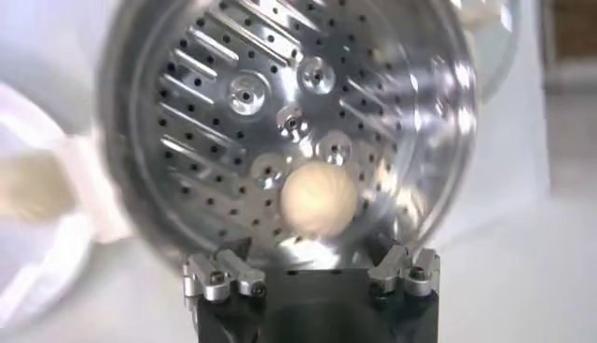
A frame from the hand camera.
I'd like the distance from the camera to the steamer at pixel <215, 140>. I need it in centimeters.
Approx. 28.1 cm
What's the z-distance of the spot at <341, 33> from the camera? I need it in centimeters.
Approx. 29.8 cm
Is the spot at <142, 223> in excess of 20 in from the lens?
Nope
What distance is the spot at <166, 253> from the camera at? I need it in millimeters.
Approx. 231 mm
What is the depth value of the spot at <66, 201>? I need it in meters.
Approx. 0.373 m
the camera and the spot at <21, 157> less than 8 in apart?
Nope
